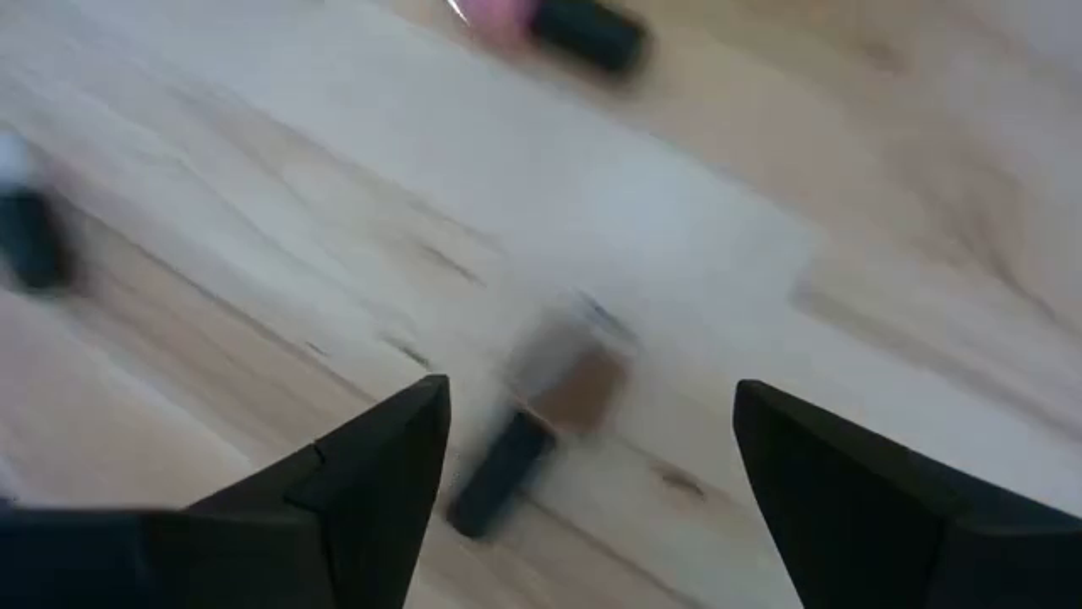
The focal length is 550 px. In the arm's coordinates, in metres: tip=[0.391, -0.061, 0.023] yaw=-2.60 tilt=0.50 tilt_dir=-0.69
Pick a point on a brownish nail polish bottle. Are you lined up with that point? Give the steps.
Brownish nail polish bottle: pixel (545, 422)
Going straight down, the gripper lands at: (606, 394)
Error right in the picture ≈ -0.016 m
Error up in the picture ≈ -0.008 m
Picture right, in the arm's axes = (cos(yaw), sin(yaw)) = (cos(-2.60), sin(-2.60)) = (-0.857, -0.516)
Picture up, in the arm's axes = (-sin(yaw), cos(yaw)) = (0.516, -0.857)
Move = error right · picture right + error up · picture up = -0.016 · (-0.857, -0.516) + (-0.008) · (0.516, -0.857) = (0.010, 0.015) m
Target = tip + move = (0.391, -0.061) + (0.010, 0.015) = (0.401, -0.046) m
Length of the move = √(0.010² + 0.015²) = 0.018 m
Lined up (within 0.02 m)? 0.018 < 0.02, so yes
